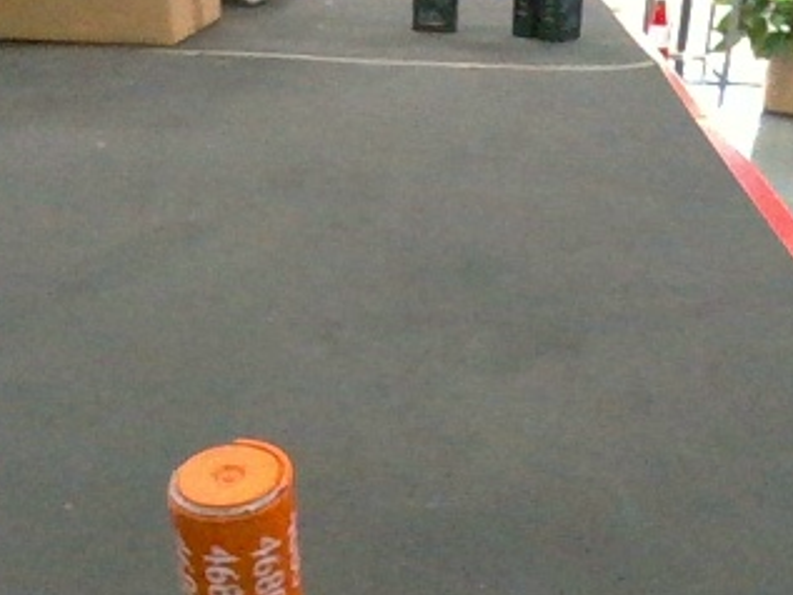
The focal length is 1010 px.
### Hey, how wide's the cap at (233,476)?
The width of the cap at (233,476) is 3.9 cm.

### How far is the cap at (233,476) from where the picture was taken?
The distance between the lens and the cap at (233,476) is 35.2 cm.

